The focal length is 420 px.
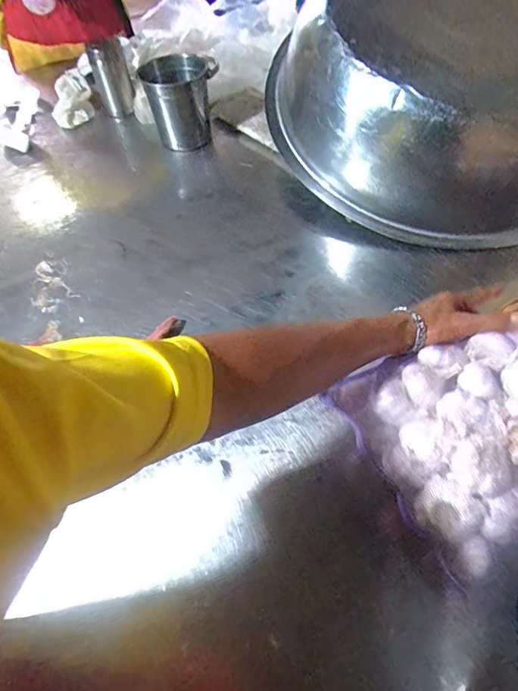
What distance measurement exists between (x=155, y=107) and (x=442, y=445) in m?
0.79

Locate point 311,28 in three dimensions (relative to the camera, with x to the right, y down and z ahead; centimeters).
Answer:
(7.9, -47.8, 63.6)

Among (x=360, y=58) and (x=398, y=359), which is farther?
(x=360, y=58)

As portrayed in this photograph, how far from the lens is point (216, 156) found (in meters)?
0.88

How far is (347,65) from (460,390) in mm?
489

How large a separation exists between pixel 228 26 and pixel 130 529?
3.671 ft

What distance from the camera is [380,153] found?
652 mm

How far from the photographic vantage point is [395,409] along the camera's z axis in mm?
423

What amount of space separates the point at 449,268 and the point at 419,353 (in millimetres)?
270

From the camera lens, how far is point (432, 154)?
1.968ft

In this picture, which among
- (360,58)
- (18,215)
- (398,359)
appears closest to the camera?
(398,359)

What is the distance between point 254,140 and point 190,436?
0.75 metres

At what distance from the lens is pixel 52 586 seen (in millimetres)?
437

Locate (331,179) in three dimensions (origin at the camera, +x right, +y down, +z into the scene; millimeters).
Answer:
(132, -302, 771)

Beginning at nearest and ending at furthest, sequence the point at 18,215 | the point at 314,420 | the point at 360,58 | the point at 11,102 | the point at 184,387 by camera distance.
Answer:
the point at 184,387 → the point at 314,420 → the point at 360,58 → the point at 18,215 → the point at 11,102

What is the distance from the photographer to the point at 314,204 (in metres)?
0.76

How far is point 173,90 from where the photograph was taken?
30.95 inches

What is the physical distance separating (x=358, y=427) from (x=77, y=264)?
53.1 cm

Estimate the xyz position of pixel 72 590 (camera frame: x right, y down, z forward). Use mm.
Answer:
(-195, 256, 440)

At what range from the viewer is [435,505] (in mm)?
382

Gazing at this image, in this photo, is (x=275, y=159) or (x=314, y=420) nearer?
(x=314, y=420)

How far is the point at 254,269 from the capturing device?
71.3cm

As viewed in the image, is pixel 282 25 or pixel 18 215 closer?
pixel 18 215
